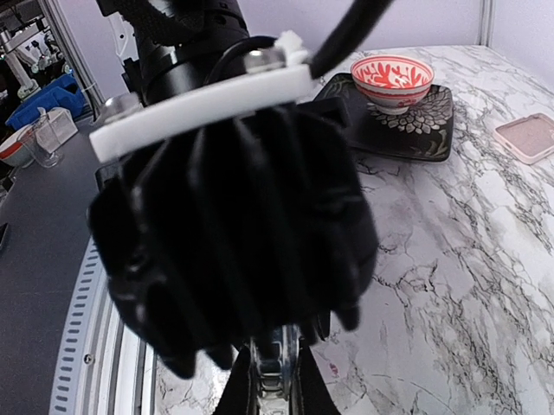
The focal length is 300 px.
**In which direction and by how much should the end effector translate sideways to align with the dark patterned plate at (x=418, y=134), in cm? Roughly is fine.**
My estimate is 19 cm right.

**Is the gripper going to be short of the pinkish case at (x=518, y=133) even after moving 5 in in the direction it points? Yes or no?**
yes

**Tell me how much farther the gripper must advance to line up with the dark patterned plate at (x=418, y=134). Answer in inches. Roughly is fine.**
Approx. 11 in.

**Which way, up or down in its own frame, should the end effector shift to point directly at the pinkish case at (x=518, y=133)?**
It's up.

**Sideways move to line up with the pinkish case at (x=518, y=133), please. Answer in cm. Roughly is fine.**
Roughly 35 cm right.

